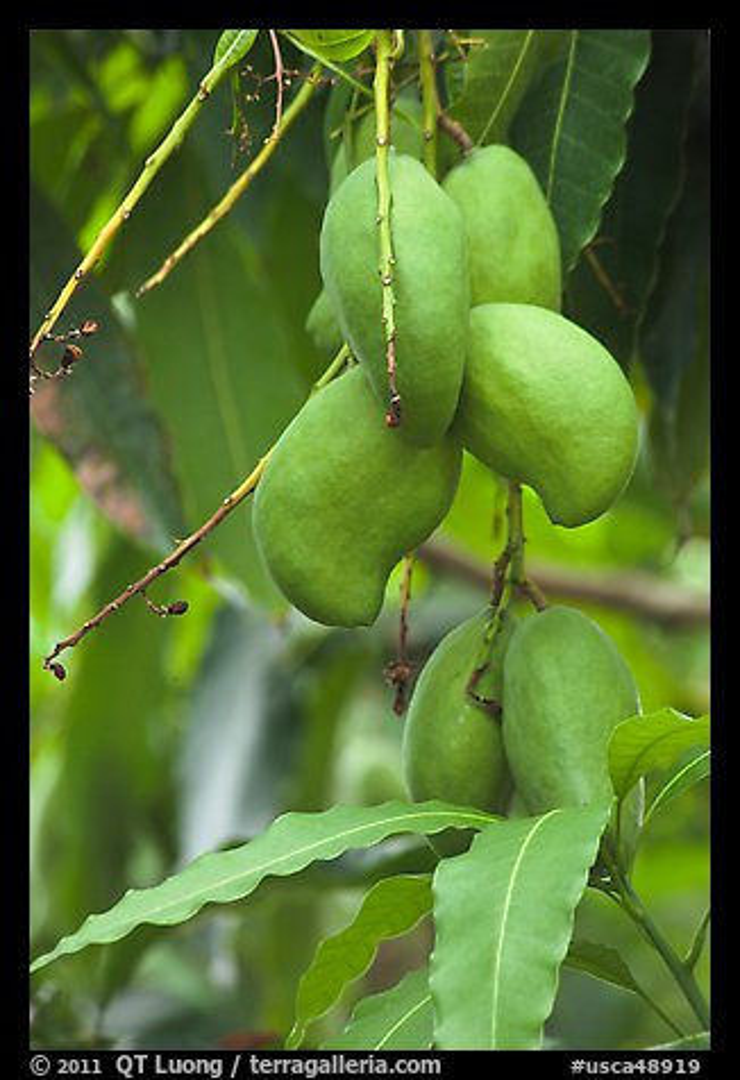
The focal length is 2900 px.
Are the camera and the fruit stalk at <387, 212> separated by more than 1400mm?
No
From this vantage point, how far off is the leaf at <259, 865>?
107.2cm
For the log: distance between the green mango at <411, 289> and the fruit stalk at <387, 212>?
3.0cm
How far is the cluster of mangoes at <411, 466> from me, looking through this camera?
104.3cm
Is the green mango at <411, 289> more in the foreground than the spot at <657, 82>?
Yes
